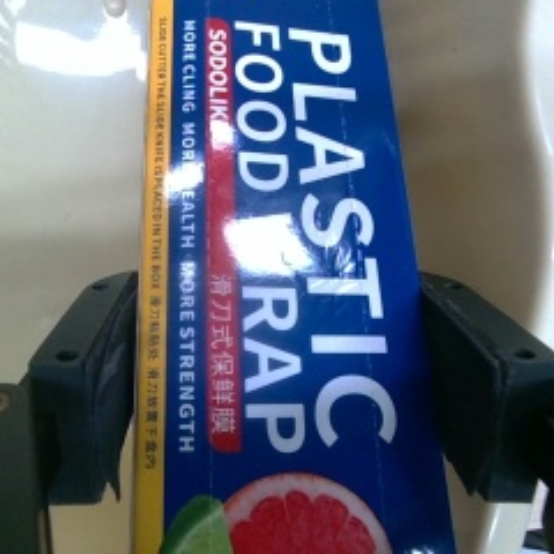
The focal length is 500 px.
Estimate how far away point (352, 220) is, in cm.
8.8
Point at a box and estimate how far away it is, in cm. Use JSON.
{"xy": [289, 455], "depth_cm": 7.6}
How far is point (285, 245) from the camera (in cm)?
8.5
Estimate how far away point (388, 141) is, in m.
0.092
